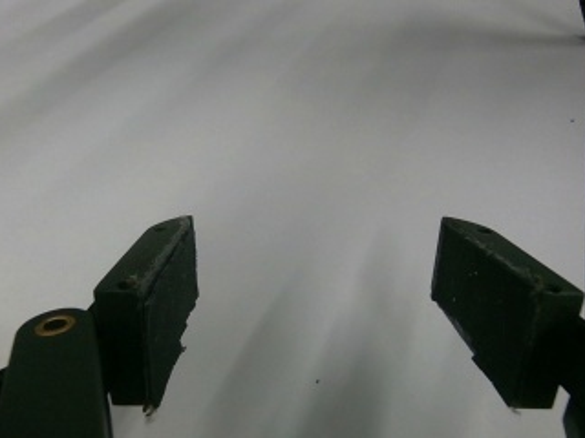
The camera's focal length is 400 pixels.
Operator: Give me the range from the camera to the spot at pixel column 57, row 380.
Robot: 53 mm, roughly.
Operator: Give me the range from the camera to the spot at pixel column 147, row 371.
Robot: 67 mm, roughly.
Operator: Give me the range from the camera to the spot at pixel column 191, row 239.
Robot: 90 mm, roughly.
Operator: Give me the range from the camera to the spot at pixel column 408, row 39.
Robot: 242 mm, roughly.
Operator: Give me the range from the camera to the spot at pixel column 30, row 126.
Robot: 190 mm, roughly.
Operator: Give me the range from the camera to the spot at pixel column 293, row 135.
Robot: 190 mm, roughly.
